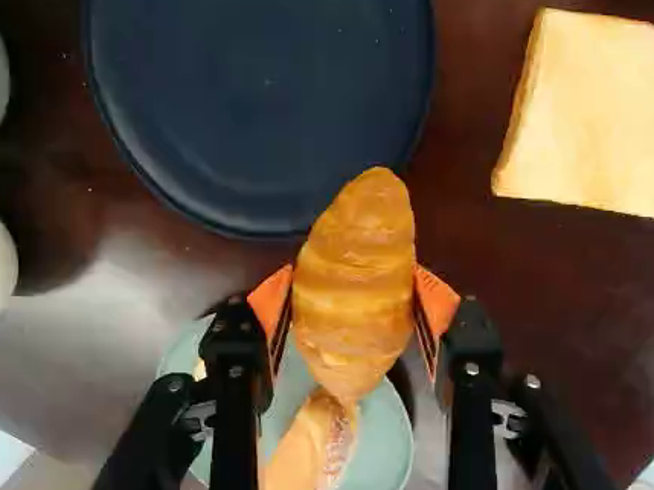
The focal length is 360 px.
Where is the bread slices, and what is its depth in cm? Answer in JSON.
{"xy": [612, 110], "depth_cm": 21.4}
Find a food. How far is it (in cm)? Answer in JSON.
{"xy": [307, 457], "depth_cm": 29.2}
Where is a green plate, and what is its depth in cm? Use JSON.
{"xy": [384, 457], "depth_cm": 34.0}
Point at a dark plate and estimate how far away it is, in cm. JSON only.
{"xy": [259, 35], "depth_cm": 25.4}
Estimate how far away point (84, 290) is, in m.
0.361
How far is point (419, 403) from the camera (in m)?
0.323
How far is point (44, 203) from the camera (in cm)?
34.0
